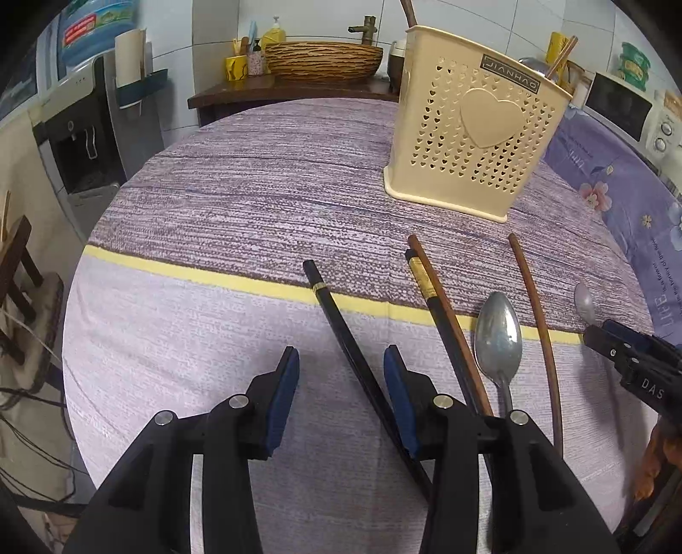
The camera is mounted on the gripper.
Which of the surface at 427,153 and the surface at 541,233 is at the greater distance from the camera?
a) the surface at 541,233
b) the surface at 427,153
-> a
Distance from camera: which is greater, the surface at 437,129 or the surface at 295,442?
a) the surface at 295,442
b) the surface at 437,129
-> b
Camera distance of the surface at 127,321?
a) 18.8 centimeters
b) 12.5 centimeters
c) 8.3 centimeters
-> b
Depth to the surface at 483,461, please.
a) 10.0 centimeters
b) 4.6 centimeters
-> a
